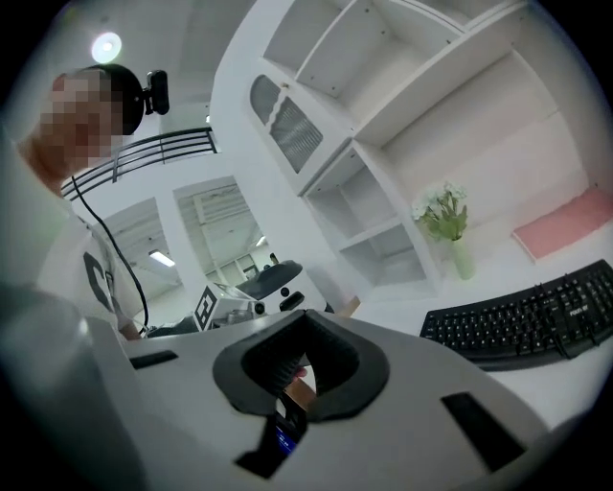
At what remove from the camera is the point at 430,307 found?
0.310 m

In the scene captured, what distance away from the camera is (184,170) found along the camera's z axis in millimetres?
1350

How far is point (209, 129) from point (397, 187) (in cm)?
306.6

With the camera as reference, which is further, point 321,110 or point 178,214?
point 178,214

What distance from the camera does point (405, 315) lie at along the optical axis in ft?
1.158

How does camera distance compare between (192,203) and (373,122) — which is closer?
(373,122)

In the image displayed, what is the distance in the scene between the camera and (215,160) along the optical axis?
1598 mm

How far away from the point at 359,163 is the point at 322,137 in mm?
183

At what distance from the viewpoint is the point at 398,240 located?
581 mm

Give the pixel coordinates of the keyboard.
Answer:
(533, 321)

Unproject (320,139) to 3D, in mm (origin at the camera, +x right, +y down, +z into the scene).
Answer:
(38, -325, 398)

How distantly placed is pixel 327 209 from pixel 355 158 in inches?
8.95

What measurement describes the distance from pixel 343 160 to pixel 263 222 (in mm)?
1252

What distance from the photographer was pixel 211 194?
187.1 cm

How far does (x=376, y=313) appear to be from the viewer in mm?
449

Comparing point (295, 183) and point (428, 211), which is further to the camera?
point (295, 183)

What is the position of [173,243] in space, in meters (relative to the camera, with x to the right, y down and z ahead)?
(-1.375, -0.001, 1.174)

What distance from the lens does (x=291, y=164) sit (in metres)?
0.522
